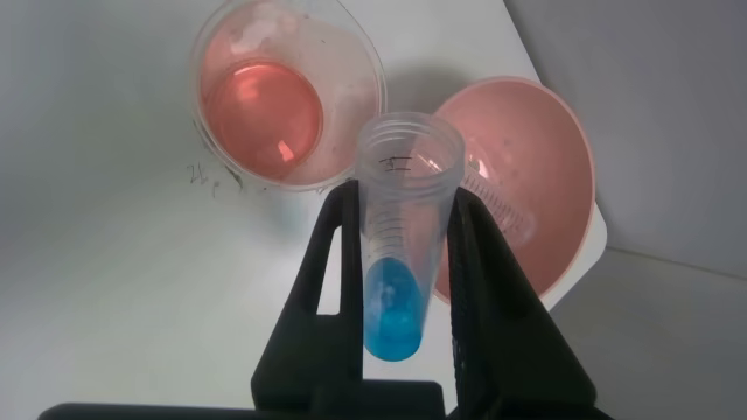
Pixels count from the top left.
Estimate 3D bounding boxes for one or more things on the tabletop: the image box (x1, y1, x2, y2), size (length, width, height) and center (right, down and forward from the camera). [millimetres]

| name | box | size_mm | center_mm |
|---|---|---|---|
| pink bowl | [437, 77, 594, 295] | [145, 81, 71] | [98, -29, 281] |

